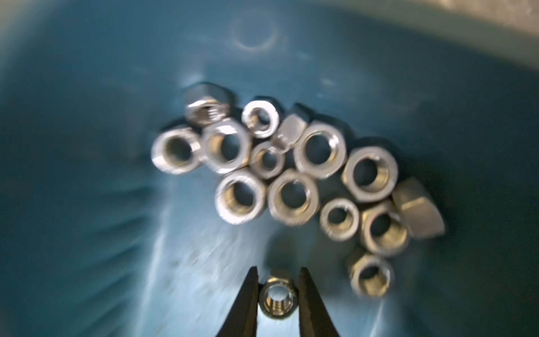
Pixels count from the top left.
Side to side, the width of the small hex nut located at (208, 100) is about 2.1 centimeters.
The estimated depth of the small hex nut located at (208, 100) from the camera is 8.9 centimeters.
